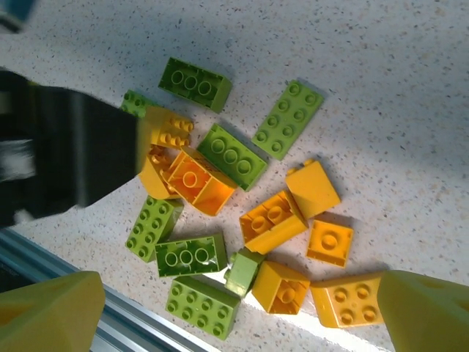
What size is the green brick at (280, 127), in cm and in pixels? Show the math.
Real size ≈ 6.3 cm
Endpoints: (265, 151), (308, 88)
Size in pixels = sqrt((308 - 265)^2 + (151 - 88)^2) = 76 px
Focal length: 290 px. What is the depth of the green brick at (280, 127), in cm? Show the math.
Distance from the camera = focal length * real size / size in pixels = 290 * 6.3 / 76 = 24.0 cm
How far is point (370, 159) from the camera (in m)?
0.229
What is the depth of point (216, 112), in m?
0.267
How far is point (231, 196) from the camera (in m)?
0.270
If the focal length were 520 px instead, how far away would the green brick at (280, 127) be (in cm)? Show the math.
Distance from the camera = focal length * real size / size in pixels = 520 * 6.3 / 76 = 43.1 cm
